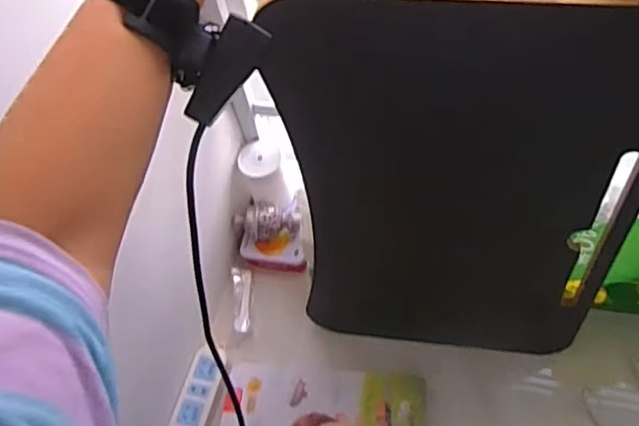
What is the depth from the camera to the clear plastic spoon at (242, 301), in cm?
93.0
